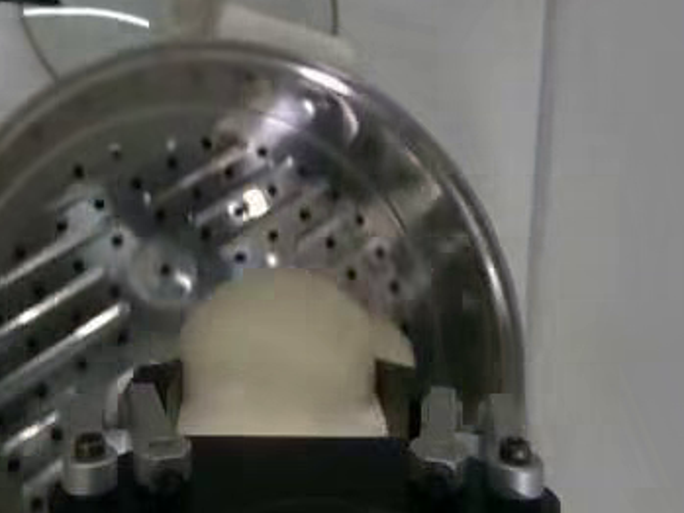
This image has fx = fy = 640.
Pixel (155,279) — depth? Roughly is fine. Approx. 349 mm
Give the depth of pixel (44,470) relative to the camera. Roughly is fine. Approx. 312 mm
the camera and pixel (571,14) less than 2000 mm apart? Yes
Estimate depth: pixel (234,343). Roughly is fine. Approx. 225 mm
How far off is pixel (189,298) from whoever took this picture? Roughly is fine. Approx. 355 mm
